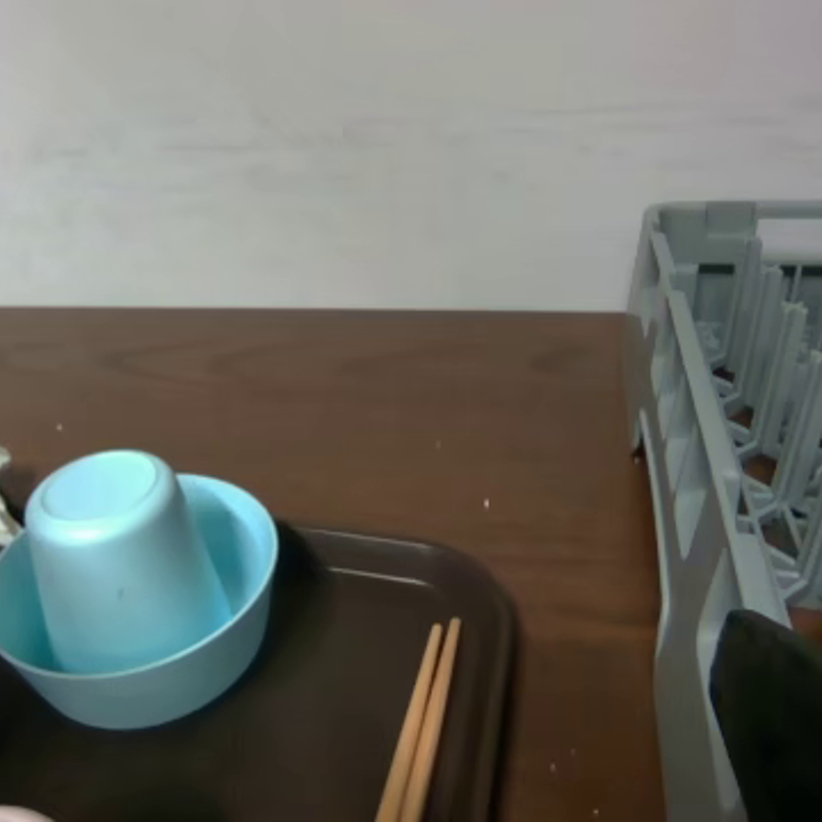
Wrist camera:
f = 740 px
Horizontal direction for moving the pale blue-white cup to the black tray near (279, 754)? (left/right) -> Right
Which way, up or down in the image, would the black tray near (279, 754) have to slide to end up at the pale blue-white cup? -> Up
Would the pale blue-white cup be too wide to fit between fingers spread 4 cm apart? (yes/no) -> Yes
